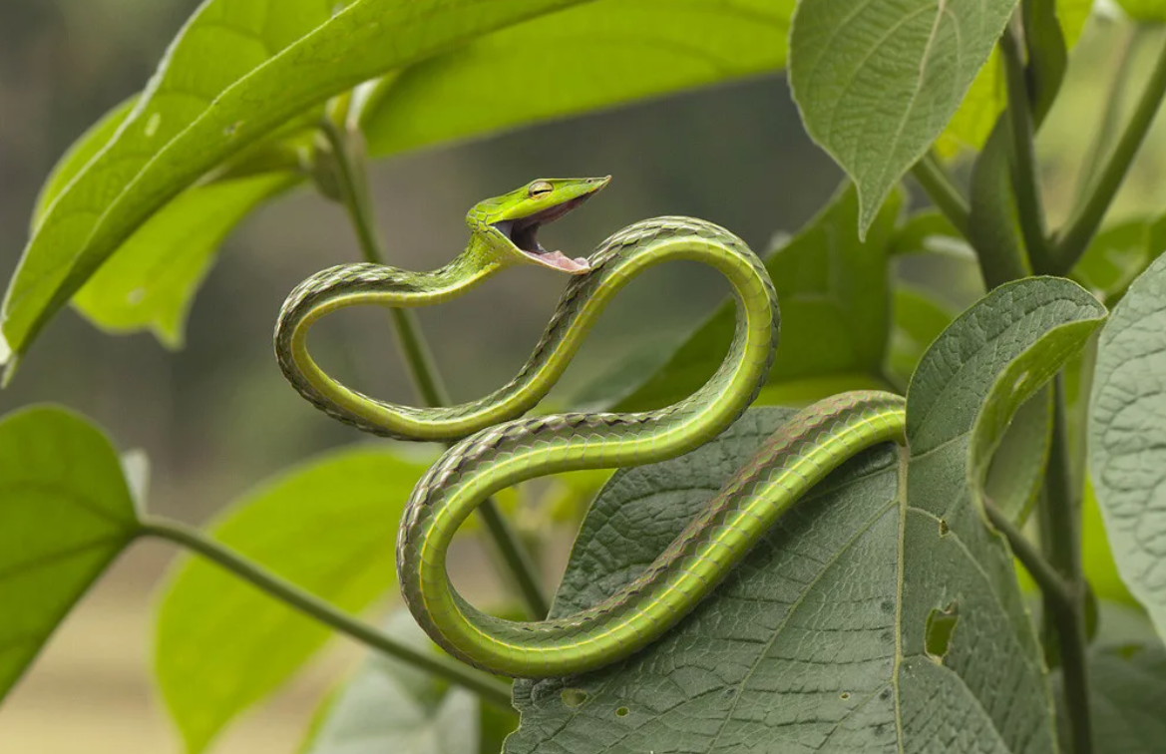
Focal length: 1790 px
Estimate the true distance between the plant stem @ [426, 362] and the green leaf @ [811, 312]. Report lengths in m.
0.106 m
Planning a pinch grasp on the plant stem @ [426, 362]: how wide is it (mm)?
6 mm
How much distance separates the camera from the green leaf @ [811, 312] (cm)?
49.0 cm
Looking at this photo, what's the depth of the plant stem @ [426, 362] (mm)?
488 mm
